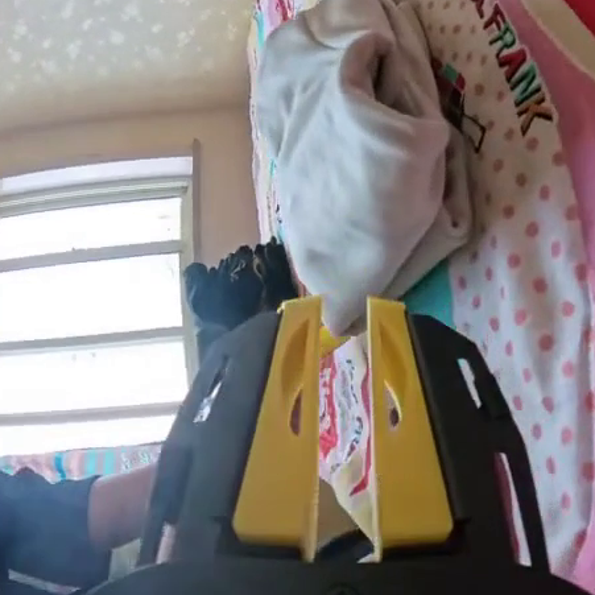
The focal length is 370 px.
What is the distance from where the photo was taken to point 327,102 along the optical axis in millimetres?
254

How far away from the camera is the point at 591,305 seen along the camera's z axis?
13.5 centimetres

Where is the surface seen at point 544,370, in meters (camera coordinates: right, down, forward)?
(0.124, 0.036, 0.157)

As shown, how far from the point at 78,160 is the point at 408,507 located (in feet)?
7.09

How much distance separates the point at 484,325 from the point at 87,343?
1966 mm

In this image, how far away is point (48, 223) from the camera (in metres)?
1.88

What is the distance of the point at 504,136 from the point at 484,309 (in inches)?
4.27

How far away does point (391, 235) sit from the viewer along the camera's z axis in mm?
235

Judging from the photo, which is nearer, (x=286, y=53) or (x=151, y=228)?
(x=286, y=53)

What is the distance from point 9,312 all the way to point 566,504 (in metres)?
2.38

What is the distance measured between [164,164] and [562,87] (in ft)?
6.53

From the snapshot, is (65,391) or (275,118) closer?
(275,118)

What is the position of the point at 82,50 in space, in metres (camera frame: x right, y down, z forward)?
(-0.981, -1.097, 1.301)

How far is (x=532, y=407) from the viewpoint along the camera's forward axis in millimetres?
163

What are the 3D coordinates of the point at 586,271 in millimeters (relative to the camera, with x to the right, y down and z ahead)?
(134, -14, 139)

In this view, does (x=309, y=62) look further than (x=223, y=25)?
No

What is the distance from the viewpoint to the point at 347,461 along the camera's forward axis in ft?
1.43

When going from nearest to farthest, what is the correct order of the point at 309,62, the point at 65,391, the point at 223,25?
the point at 309,62 → the point at 223,25 → the point at 65,391

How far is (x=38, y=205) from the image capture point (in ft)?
6.02

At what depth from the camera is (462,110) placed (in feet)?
0.75

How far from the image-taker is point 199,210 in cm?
176.9

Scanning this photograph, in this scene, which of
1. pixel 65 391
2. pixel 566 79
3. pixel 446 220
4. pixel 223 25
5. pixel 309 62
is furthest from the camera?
pixel 65 391

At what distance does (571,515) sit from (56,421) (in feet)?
6.95
